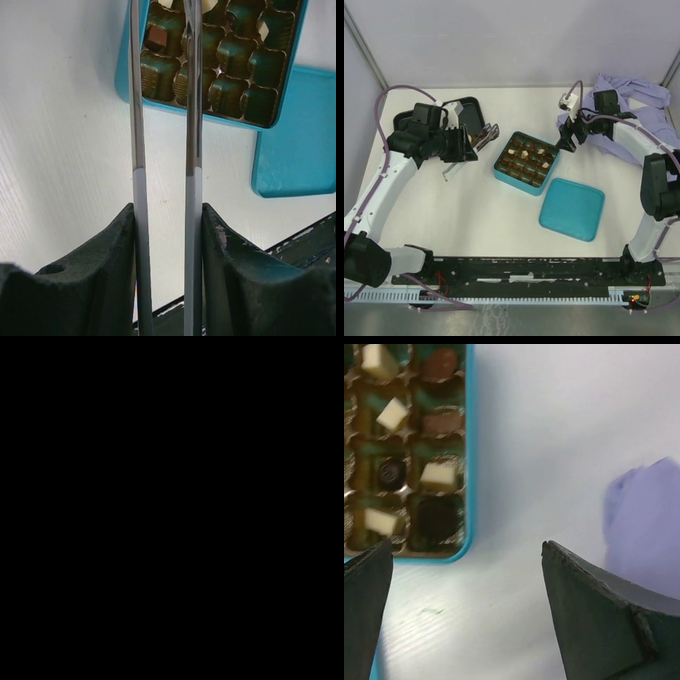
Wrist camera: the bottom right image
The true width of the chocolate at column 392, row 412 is 1.9 centimeters.
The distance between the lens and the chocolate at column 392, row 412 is 23.1 centimeters.
